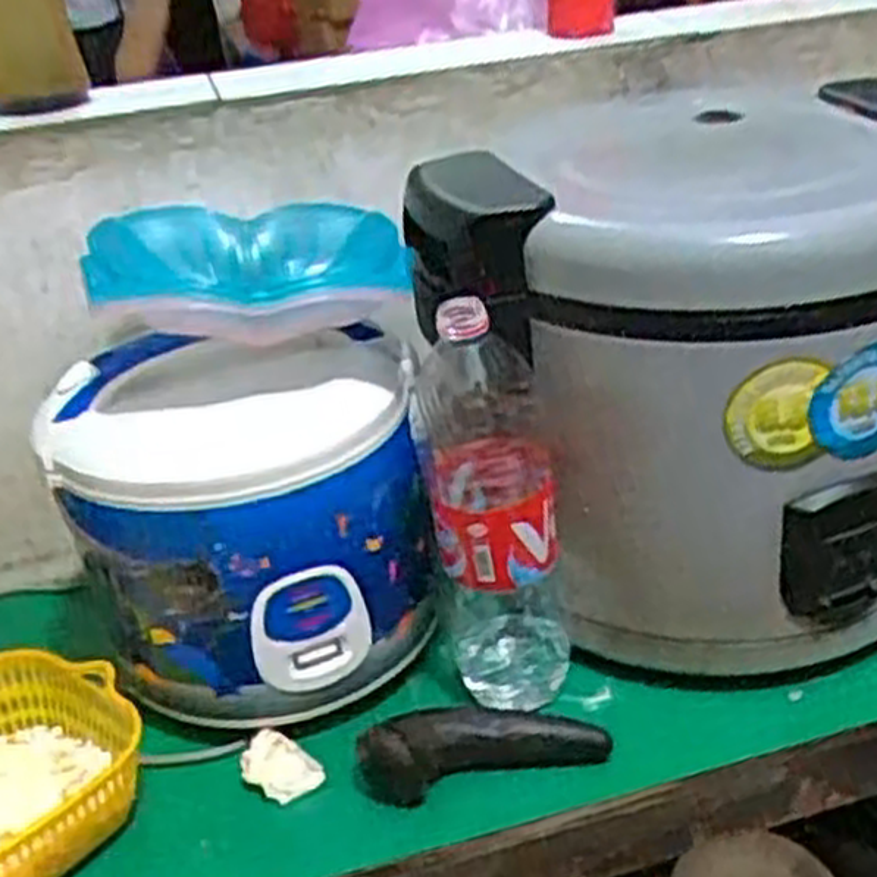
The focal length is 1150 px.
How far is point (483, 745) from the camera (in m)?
0.796
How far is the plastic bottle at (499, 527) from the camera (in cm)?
80.1
